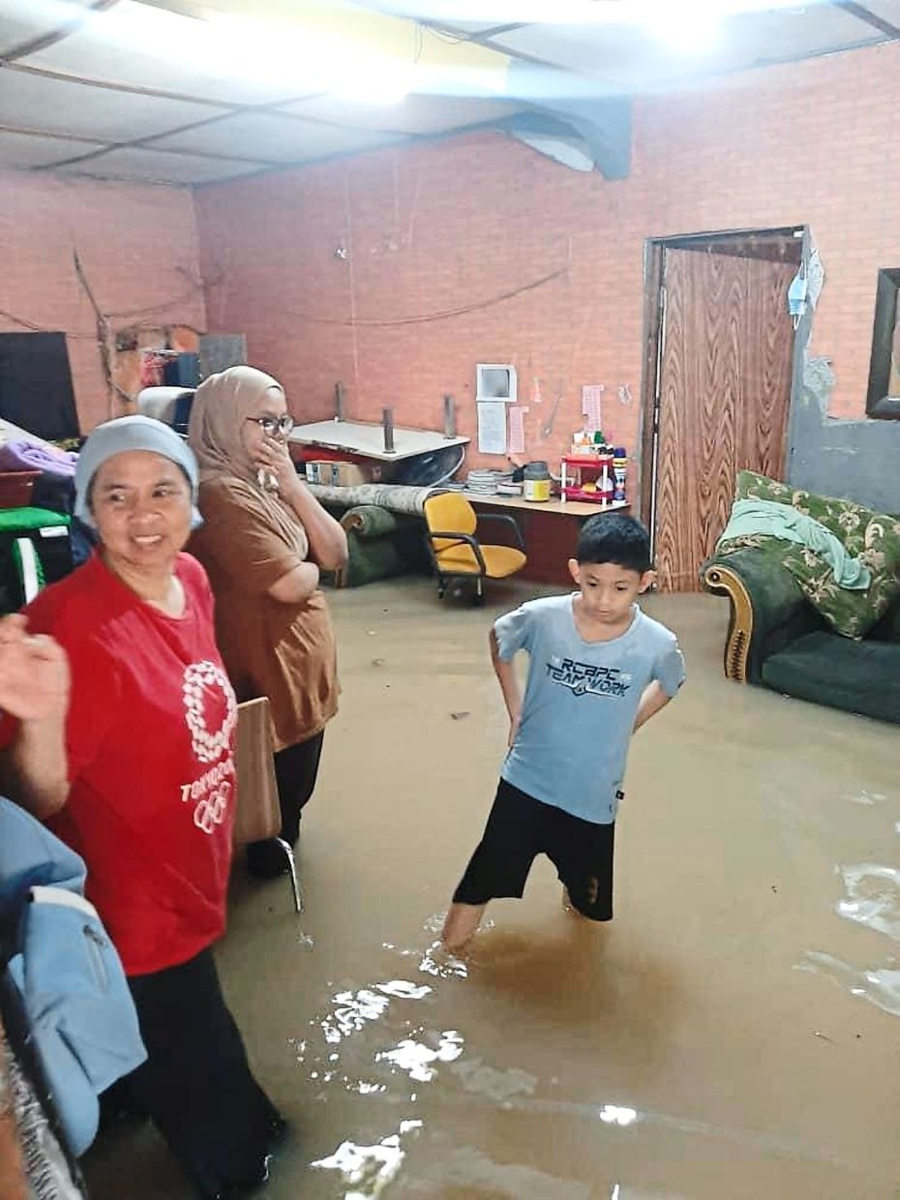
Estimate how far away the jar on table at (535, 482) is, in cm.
589.8
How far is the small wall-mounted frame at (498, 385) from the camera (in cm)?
633.2
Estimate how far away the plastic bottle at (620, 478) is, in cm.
580.5
